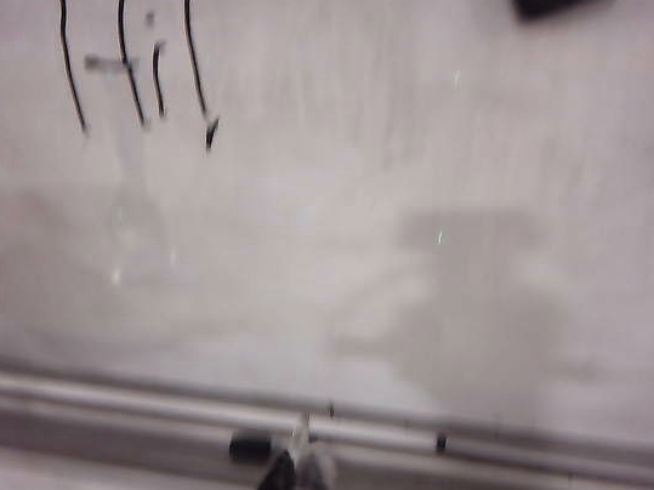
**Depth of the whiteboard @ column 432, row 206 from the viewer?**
35.1 centimeters

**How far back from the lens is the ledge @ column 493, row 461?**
43.9 centimeters

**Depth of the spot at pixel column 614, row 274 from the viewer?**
34.6 centimeters

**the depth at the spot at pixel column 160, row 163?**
38.2 centimeters

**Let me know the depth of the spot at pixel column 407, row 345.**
41.7 centimeters

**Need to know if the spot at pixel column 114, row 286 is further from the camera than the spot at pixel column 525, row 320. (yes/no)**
Yes

